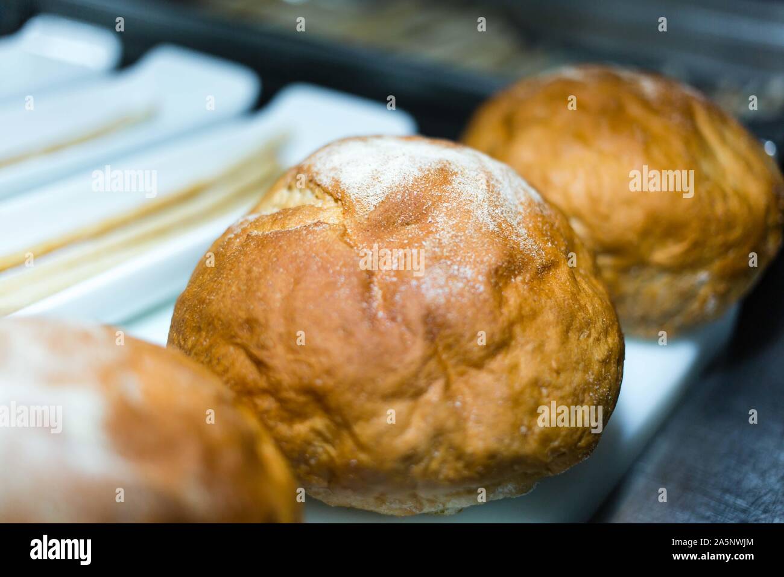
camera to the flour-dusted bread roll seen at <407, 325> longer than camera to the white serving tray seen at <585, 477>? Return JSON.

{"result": false}

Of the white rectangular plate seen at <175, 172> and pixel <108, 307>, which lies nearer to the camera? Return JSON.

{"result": "pixel <108, 307>"}

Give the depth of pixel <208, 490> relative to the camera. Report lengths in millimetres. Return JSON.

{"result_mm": 223}

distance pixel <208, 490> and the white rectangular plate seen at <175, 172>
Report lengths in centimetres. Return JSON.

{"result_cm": 17.5}

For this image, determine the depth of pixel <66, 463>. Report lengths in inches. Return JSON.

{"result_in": 8.6}

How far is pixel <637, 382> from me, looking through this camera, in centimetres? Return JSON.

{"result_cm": 32.9}

